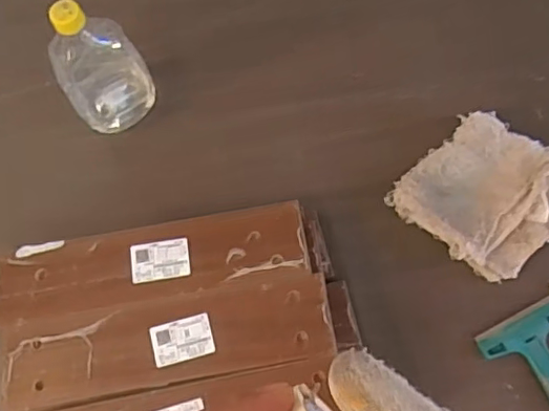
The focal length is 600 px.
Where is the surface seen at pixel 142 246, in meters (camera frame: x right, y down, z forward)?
(-0.139, 0.044, 0.632)

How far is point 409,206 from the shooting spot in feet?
2.21

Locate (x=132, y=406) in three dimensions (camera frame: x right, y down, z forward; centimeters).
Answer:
(-14.0, 19.8, 58.9)

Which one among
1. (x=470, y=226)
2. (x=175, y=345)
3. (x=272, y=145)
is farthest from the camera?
(x=272, y=145)

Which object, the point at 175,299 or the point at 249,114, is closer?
the point at 175,299

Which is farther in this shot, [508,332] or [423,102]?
[423,102]

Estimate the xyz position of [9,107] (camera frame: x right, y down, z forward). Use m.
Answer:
(-0.327, -0.121, 0.746)

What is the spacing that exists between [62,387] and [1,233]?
9.28 inches

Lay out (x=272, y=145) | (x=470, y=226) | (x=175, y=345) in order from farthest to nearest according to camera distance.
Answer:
(x=272, y=145), (x=470, y=226), (x=175, y=345)

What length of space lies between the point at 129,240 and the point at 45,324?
0.389 ft

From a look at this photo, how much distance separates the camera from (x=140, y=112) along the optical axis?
74.8 centimetres

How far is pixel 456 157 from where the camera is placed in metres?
0.69

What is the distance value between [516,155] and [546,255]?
11.8 cm

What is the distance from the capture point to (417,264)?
678 mm

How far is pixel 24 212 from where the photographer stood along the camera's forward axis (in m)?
0.74

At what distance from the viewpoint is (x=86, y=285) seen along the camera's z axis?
24.49 inches

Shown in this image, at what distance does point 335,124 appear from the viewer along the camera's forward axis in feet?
2.41

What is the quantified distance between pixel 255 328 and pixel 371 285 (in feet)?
0.50

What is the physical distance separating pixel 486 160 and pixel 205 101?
35.1 centimetres

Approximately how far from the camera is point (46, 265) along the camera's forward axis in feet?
2.08

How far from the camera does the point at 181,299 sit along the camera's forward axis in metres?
0.61

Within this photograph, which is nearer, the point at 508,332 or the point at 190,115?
the point at 508,332

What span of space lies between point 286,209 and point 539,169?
0.965 ft
